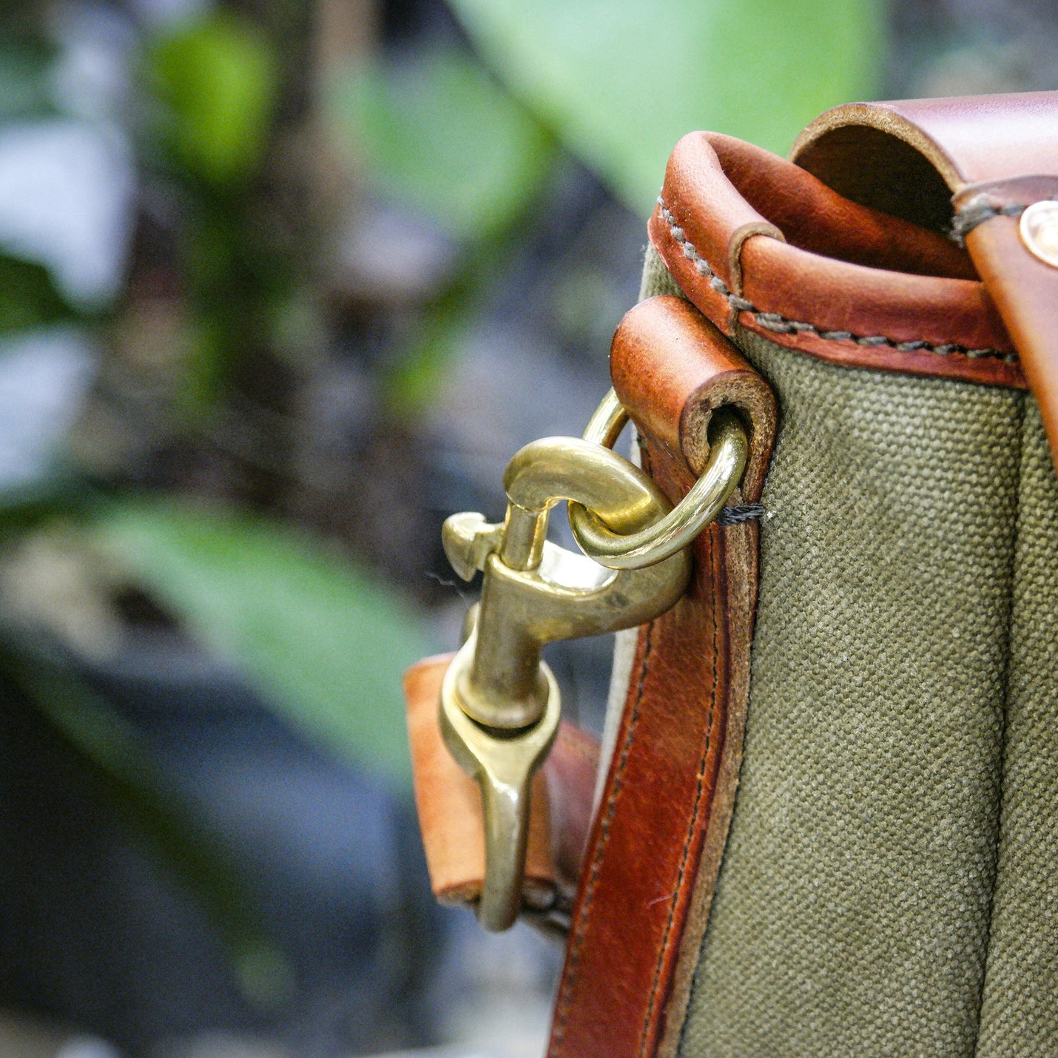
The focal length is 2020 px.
Can you estimate how long the brass hardware at (x=536, y=616) is? No need to be exact. Don't use digits.
Three inches.
